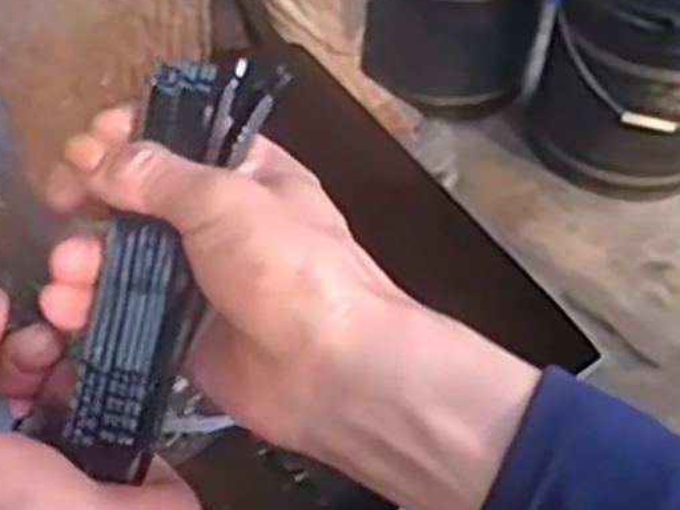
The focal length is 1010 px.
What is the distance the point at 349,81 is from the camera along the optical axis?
2.246 ft

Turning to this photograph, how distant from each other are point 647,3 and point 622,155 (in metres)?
0.340

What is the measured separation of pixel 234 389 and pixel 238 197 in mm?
60

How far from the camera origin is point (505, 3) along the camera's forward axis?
193.7 cm

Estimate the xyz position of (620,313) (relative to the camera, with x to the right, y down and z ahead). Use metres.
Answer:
(0.441, 0.096, 1.707)

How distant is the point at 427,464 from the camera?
0.299 meters

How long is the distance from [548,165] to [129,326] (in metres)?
1.679

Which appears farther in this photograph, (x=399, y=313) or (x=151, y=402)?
(x=151, y=402)

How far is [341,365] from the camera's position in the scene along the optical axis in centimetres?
29.9

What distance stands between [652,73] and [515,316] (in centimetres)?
127.6

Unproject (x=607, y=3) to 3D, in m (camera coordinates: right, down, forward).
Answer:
(0.398, -0.381, 1.645)

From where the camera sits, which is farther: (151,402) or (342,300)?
(151,402)

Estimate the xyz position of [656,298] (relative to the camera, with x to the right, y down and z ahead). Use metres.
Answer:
(0.505, 0.074, 1.741)

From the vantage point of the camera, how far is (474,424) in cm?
29.8

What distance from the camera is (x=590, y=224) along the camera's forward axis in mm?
1850

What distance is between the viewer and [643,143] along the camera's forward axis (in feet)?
6.107

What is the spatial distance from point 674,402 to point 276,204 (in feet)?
4.609

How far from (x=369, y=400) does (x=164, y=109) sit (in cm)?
14.0

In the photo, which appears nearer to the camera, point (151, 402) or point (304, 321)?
point (304, 321)

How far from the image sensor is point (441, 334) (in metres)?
0.306

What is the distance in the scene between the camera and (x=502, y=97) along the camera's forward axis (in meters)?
2.006
